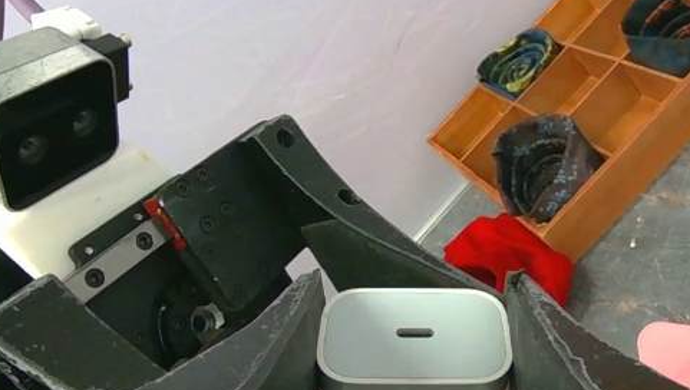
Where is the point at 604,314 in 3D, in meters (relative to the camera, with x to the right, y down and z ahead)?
(0.202, 0.093, 0.457)

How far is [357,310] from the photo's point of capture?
139 mm

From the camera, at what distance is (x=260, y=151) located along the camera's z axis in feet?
0.758

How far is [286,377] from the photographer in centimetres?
9.8

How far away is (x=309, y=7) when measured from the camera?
0.654 meters

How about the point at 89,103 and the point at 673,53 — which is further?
the point at 673,53

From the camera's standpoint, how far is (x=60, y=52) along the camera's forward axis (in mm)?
196

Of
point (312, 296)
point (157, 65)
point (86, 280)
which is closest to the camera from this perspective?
point (312, 296)

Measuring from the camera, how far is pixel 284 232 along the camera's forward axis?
240mm

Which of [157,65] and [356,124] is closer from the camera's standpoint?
[157,65]

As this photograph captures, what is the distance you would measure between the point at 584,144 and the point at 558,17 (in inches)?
9.86

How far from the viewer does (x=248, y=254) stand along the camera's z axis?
228 millimetres

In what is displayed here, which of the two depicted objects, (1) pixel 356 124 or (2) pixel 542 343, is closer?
(2) pixel 542 343

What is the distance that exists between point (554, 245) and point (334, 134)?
300 millimetres

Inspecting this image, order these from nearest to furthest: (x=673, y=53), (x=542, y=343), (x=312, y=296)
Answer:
(x=542, y=343)
(x=312, y=296)
(x=673, y=53)

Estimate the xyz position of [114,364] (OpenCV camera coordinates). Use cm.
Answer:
(-6.0, 4.5, 17.0)

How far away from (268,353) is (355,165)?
0.636m

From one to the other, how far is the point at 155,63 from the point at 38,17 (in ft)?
1.441

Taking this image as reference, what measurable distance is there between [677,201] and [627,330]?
11.7 centimetres

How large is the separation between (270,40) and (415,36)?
0.160 m

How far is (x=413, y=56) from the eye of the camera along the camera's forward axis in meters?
0.702

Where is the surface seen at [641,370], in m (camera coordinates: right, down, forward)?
(0.043, 0.025, 0.083)

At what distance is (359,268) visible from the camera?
0.230 metres
